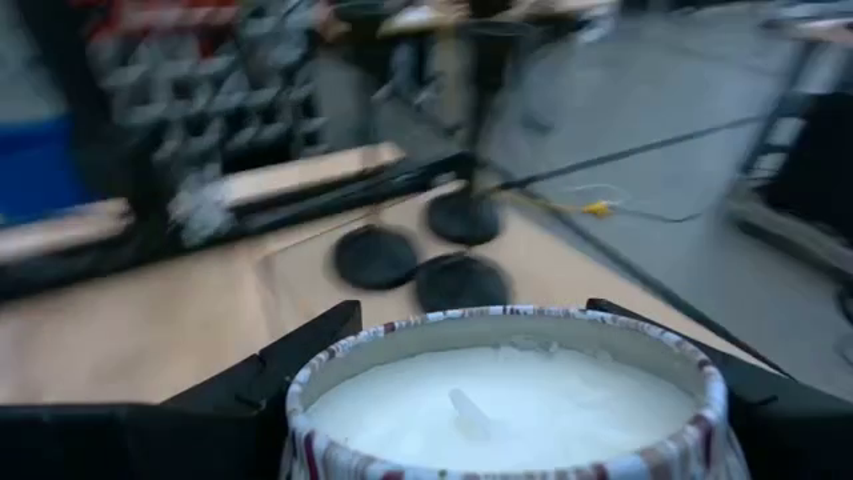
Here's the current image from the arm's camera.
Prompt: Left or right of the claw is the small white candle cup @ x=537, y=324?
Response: Right

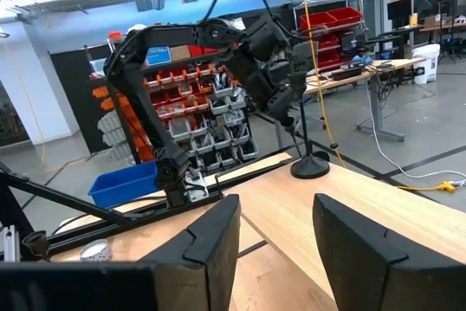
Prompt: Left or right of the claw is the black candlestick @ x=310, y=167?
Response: Right

